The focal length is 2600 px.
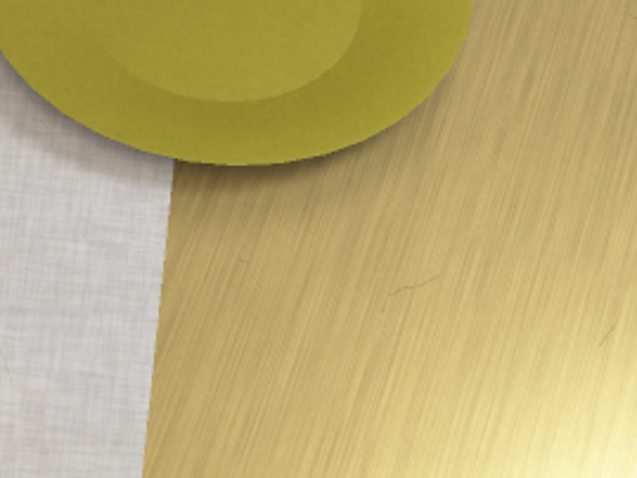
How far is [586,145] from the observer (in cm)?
110.5

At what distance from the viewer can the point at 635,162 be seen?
1102 mm

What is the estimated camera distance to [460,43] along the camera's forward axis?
3.616 ft

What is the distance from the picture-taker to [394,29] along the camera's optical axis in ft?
3.661

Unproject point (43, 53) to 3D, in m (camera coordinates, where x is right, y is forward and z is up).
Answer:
(-0.115, 1.081, 0.078)

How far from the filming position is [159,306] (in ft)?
3.383

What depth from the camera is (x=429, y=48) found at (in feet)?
3.619

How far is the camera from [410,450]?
1005 mm

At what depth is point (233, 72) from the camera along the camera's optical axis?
1100 mm

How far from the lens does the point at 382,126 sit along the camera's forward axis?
1.071m
